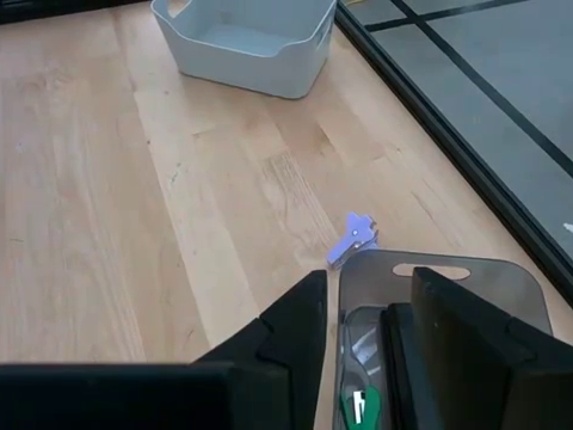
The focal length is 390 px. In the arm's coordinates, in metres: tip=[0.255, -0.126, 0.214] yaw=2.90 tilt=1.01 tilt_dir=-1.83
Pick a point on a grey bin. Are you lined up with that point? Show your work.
Grey bin: pixel (238, 55)
Spot straight below the gripper: (332, 423)
Gap right in the picture ≈ -0.113 m
Gap up in the picture ≈ 0.359 m
Picture right, in the arm's axes = (cos(yaw), sin(yaw)) = (cos(2.90), sin(2.90)) = (-0.971, 0.239)
Picture up, in the arm's axes = (-sin(yaw), cos(yaw)) = (-0.239, -0.971)
Move = gap right × picture right + gap up × picture up = -0.113 × (-0.971, 0.239) + 0.359 × (-0.239, -0.971) = (0.024, -0.376) m
New position = tip + move = (0.255, -0.126) + (0.024, -0.376) = (0.279, -0.502) m
Distance to move = √(0.024² + (-0.376)²) = 0.377 m
Lined up (within 0.02 m)? 0.377 ≥ 0.02, so no
